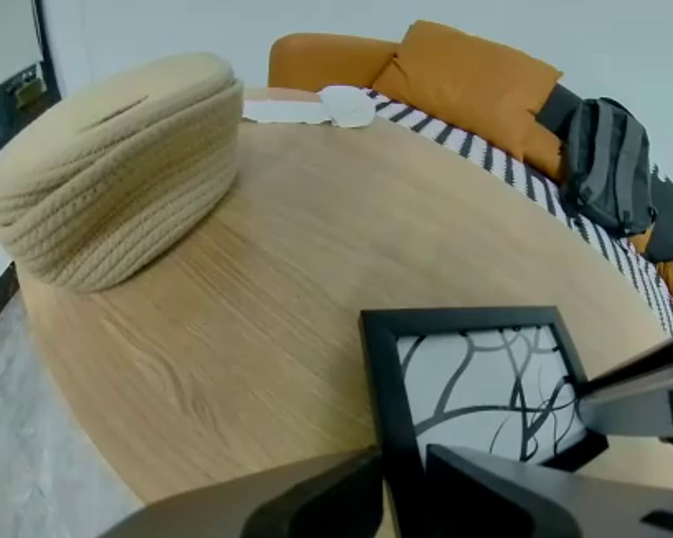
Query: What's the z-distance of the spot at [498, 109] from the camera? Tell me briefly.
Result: The camera sees the spot at [498, 109] at a depth of 22.7 inches.
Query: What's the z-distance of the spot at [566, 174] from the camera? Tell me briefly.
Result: The camera sees the spot at [566, 174] at a depth of 20.3 inches.
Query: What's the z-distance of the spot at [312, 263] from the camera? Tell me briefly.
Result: The camera sees the spot at [312, 263] at a depth of 7.2 inches.
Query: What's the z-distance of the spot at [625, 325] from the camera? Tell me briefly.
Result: The camera sees the spot at [625, 325] at a depth of 6.7 inches.
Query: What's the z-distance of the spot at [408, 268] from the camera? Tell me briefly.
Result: The camera sees the spot at [408, 268] at a depth of 7.4 inches.
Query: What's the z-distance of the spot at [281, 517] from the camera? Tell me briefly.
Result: The camera sees the spot at [281, 517] at a depth of 1.7 inches.
